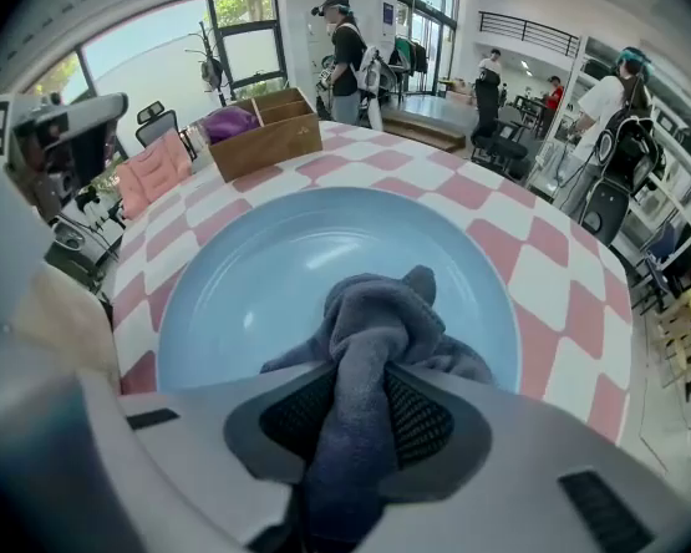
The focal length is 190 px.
Q1. Going by depth from the camera, is the plate seen at (255, 282) the nearer one relative to point (521, 196)? Write 1 for yes and 0 for no.
A1. 1

Q2. Is it the cloth seen at (379, 319) or point (524, 259) that's closer to the camera? Answer in a sentence.
A2. From the camera's viewpoint, the closer of the cloth seen at (379, 319) and point (524, 259) is the cloth seen at (379, 319).

Q3. Find the distance between point (351, 305) and the camera. Use a full sentence.
A3. The distance between the camera and point (351, 305) comes out to 110 millimetres.

Q4. how far is it point (524, 259) to point (351, 305)
Tell me briefly.
A4. Point (524, 259) and point (351, 305) sit about 195 millimetres from each other.

Q5. Point (412, 238) and the plate seen at (255, 282): distance? Answer in a sentence.
A5. The real-world distance between point (412, 238) and the plate seen at (255, 282) is approximately 144 millimetres.

Q6. Okay, point (460, 293) versus point (299, 242): which one's closer to the camera? Answer in a sentence.
A6. Of point (460, 293) and point (299, 242), the one in front from the camera's view is point (460, 293).

Q7. Depth to point (412, 238), please. Tell me briefly.
A7. Looking through the camera, point (412, 238) is about 160 millimetres away.

